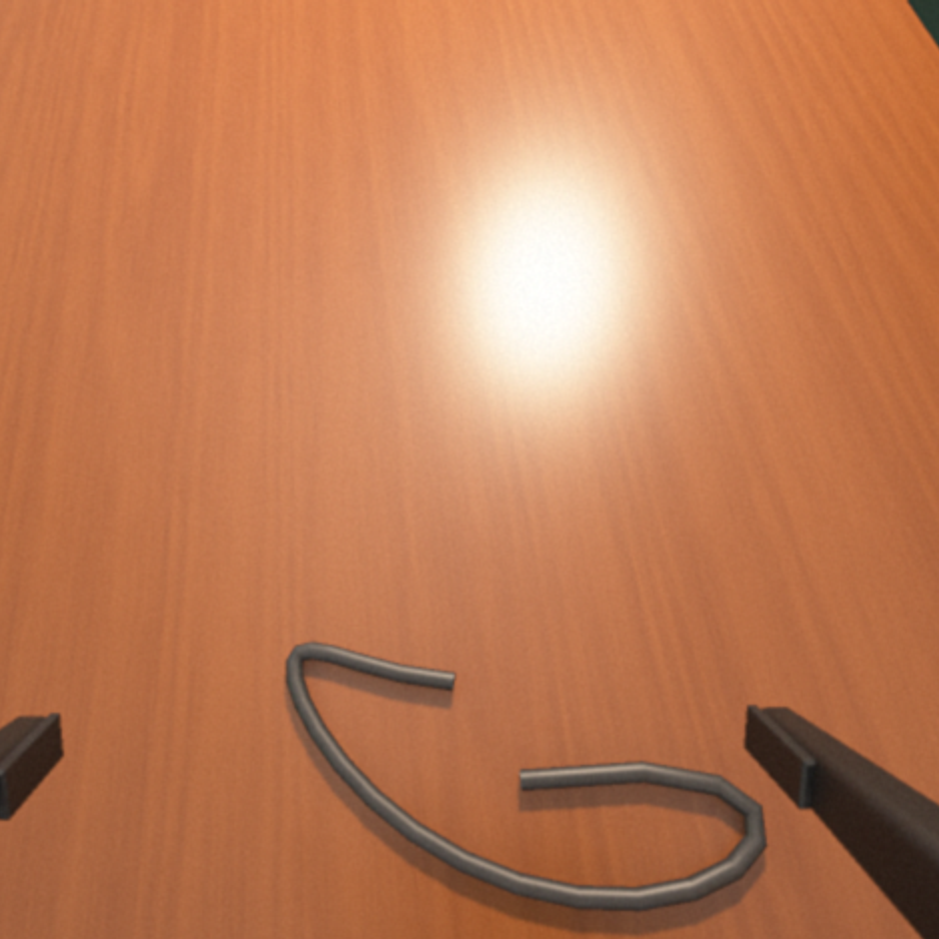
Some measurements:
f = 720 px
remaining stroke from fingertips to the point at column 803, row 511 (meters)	0.129
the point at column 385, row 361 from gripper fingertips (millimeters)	196
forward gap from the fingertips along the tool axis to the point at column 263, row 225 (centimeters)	24.0
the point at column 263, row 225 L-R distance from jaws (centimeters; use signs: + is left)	6.2
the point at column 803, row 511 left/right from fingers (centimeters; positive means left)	-13.4
